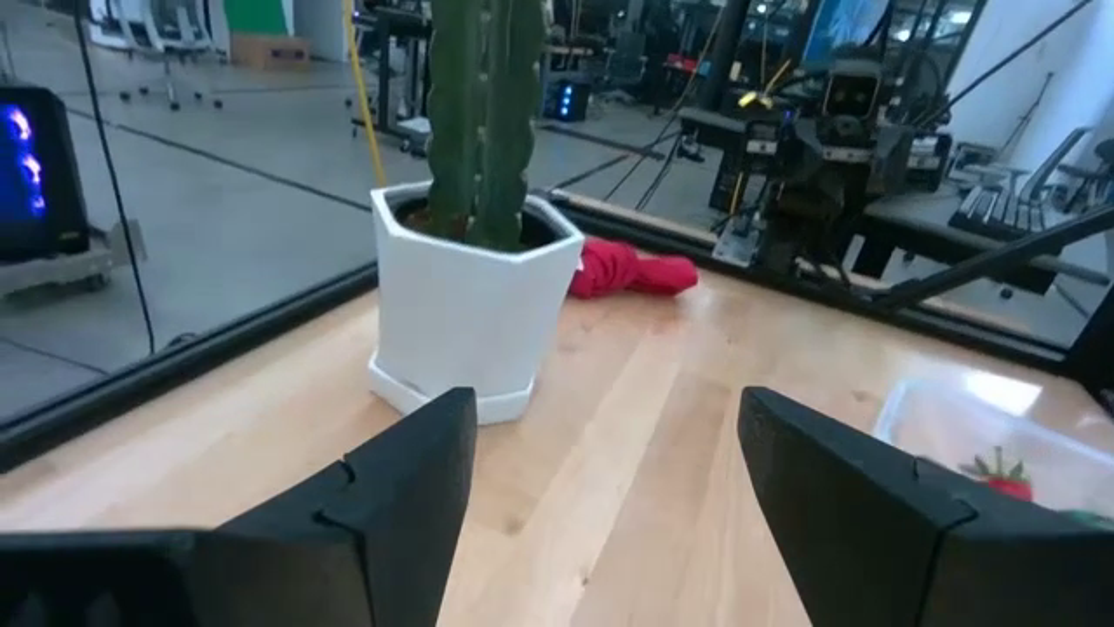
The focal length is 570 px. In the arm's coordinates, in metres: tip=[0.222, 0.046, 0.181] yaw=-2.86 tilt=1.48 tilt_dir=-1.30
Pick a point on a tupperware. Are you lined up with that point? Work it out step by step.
Tupperware: at (975, 427)
Going straight down, the gripper lands: below the image
Offset right in the image ≈ 0.303 m
Offset up in the image ≈ 0.229 m
Image right, in the arm's axes = (cos(yaw), sin(yaw)) = (cos(-2.86), sin(-2.86)) = (-0.961, -0.278)
Image up, in the arm's axes = (-sin(yaw), cos(yaw)) = (0.278, -0.961)
Move = offset right × image right + offset up × image up = 0.303 × (-0.961, -0.278) + 0.229 × (0.278, -0.961) = (-0.228, -0.304) m
Goal = tip + move = (0.222, 0.046) + (-0.228, -0.304) = (-0.006, -0.258) m
Length of the move = √((-0.228)² + (-0.304)²) = 0.380 m
Lined up (within 0.02 m)? 0.380 ≥ 0.02, so no
